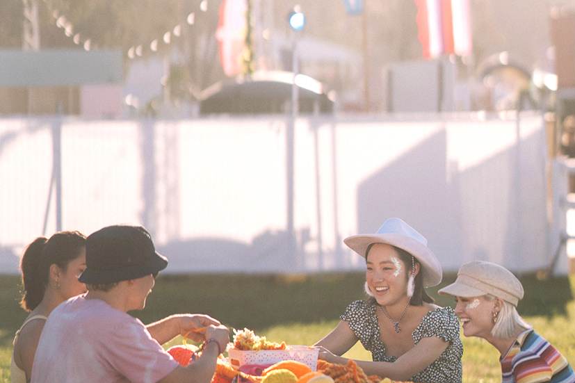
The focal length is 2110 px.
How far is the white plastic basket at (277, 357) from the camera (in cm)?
860.9
